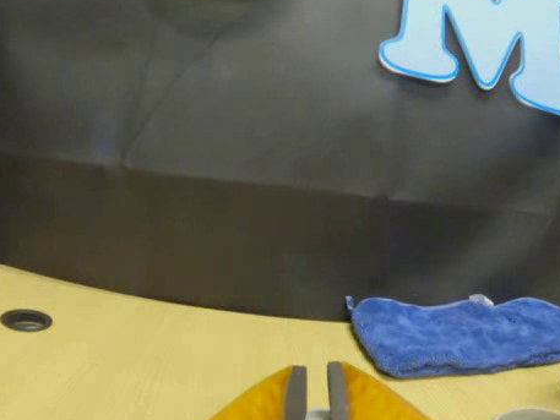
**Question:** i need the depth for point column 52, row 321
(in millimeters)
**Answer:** The camera is 342 millimeters from point column 52, row 321.

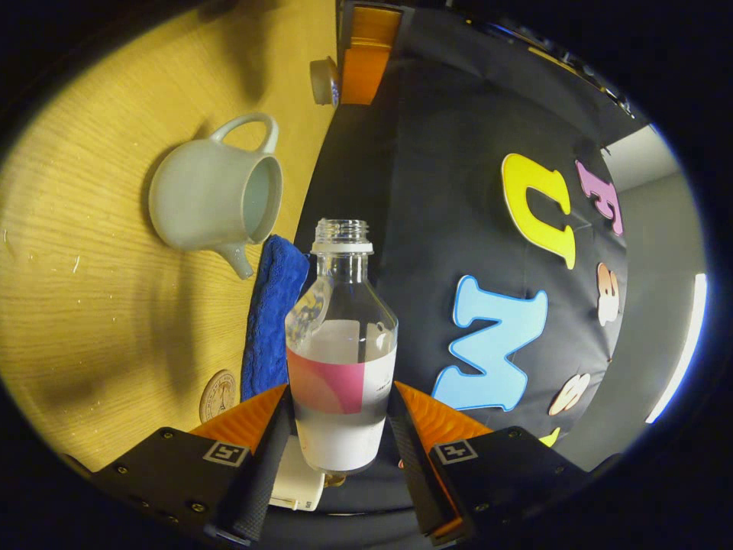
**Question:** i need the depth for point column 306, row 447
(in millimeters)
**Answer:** The camera is 113 millimeters from point column 306, row 447.

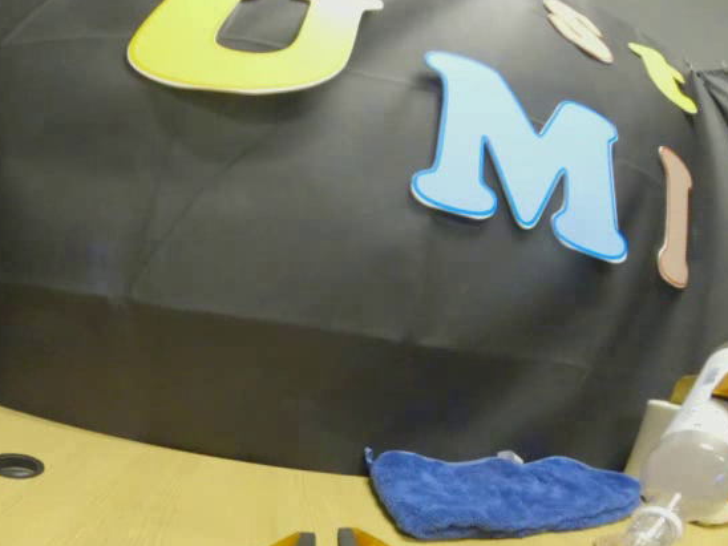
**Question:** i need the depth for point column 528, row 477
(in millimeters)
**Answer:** The camera is 448 millimeters from point column 528, row 477.

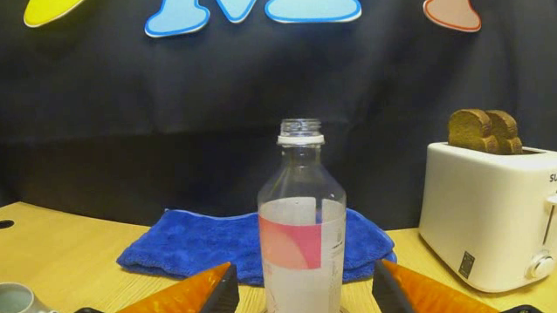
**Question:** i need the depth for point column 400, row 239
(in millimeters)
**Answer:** The camera is 390 millimeters from point column 400, row 239.

